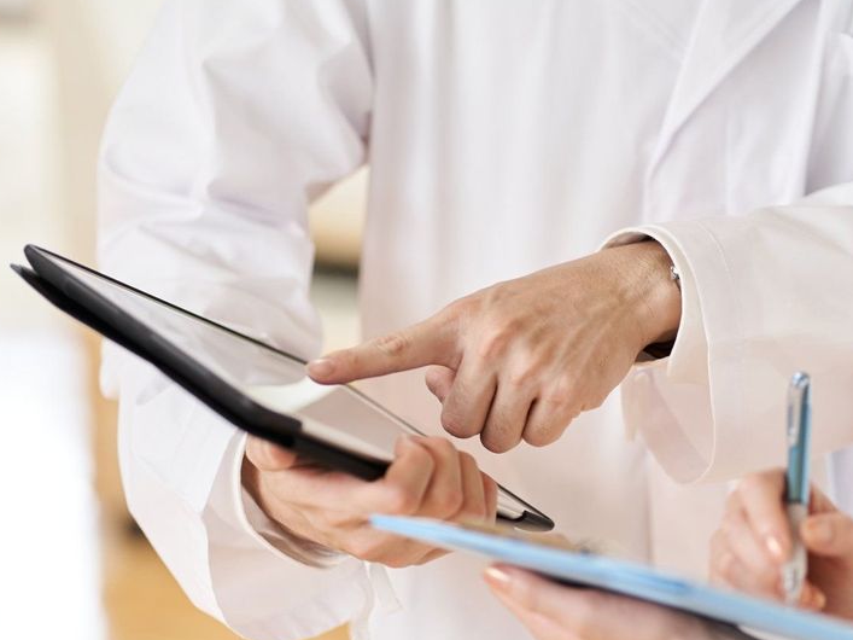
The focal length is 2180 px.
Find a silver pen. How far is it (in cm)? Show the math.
Location: (796, 482)
Edges: (794, 603), (799, 373)
Size in the image = √((799 − 794)² + (603 − 373)²) = 230 px
Real size ≈ 10.5 cm
Depth = focal length × real size / size in the image = 2180 × 10.5 / 230 = 99.5 cm
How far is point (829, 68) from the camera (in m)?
1.447
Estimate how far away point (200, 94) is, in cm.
143.1
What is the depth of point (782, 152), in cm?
147.3
